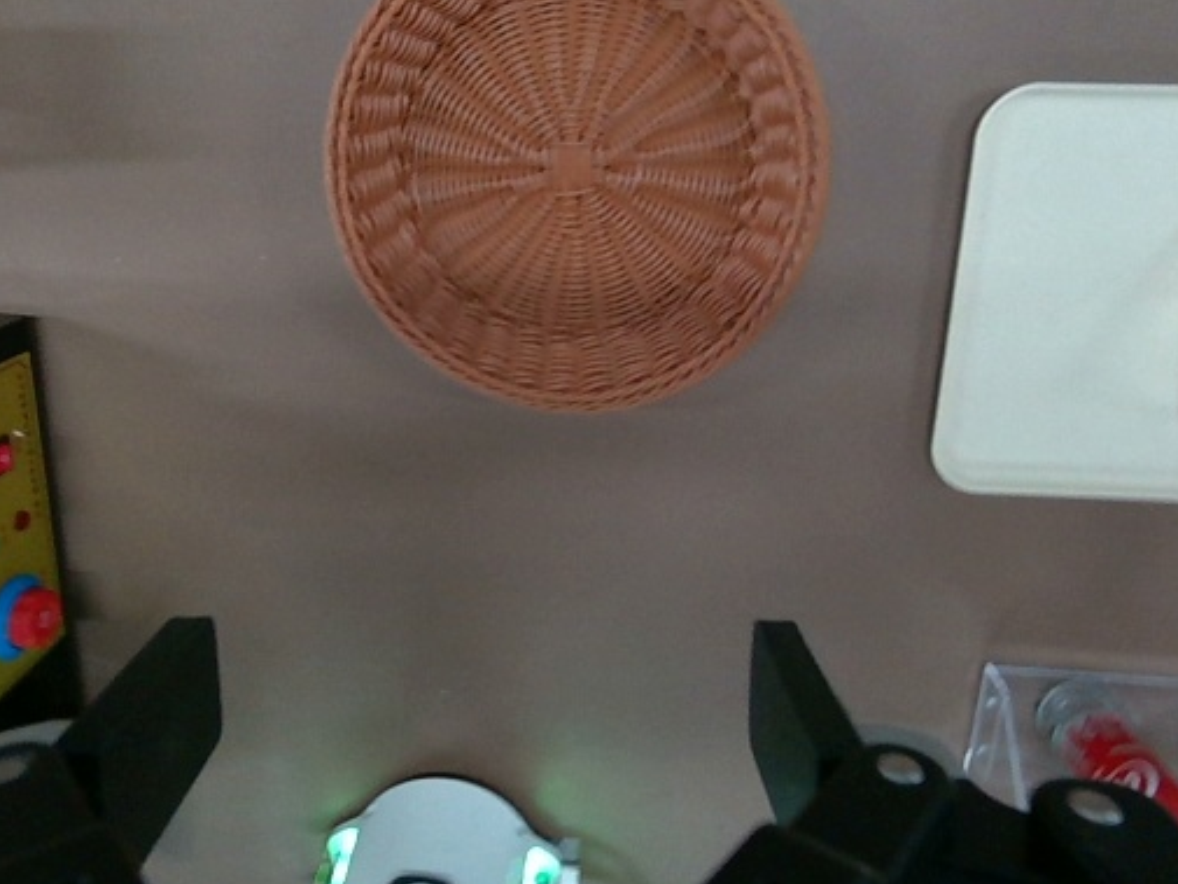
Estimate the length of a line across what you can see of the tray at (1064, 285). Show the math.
Physical span ≈ 27.1 cm
Opposite edges: (1115, 498), (1121, 85)
Span in pixels = √((1121 - 1115)² + (498 - 85)²) = 413 px
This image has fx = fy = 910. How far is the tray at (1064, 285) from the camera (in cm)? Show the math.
Depth = focal length × physical span / span in pixels = 910 × 27.1 / 413 = 59.7 cm
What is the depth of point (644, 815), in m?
0.71
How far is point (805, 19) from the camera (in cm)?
54.1
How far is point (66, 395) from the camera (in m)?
0.65
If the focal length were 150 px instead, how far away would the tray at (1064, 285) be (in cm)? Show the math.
Depth = focal length × physical span / span in pixels = 150 × 27.1 / 413 = 9.8 cm
